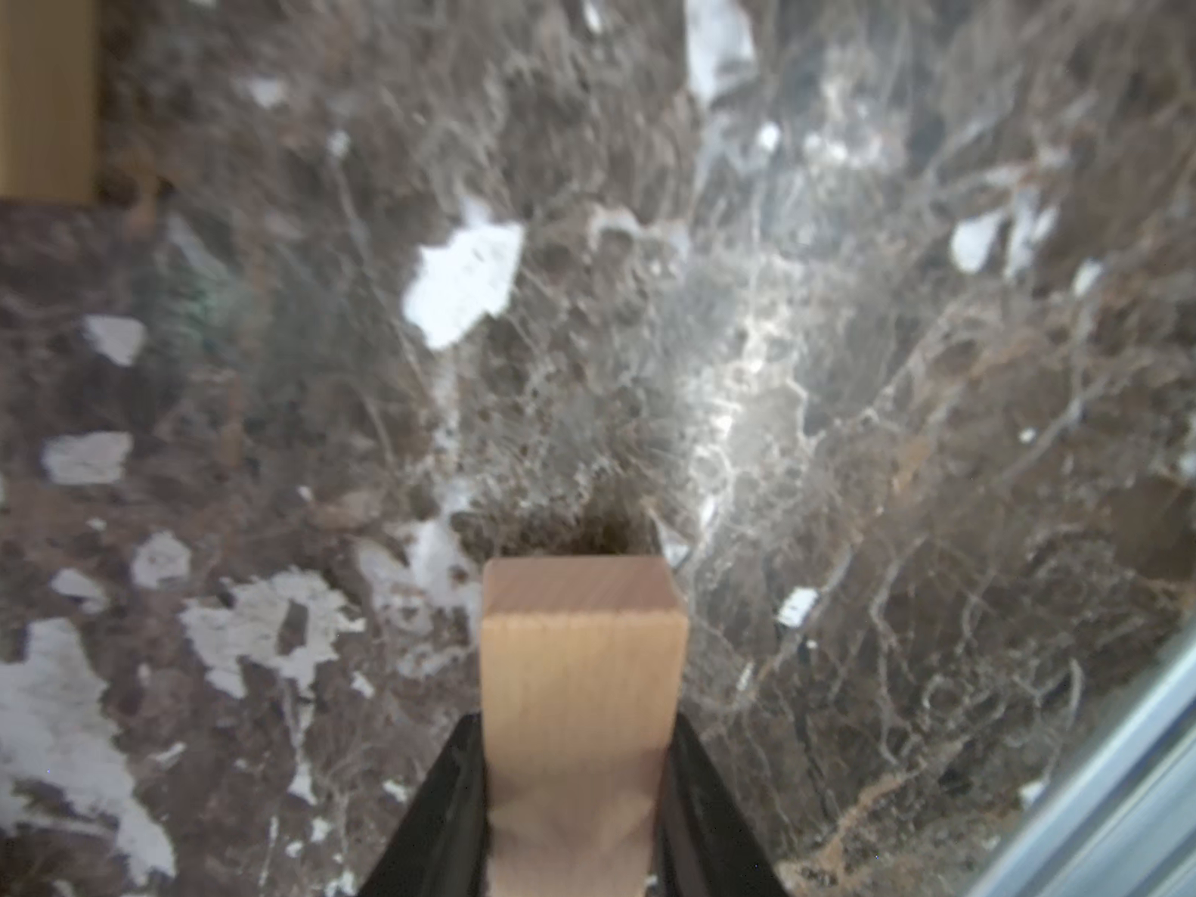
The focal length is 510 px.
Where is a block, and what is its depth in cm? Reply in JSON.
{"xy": [584, 622], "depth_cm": 7.0}
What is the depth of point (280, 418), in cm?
8.3
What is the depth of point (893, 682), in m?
0.106
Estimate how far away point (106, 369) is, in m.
0.080
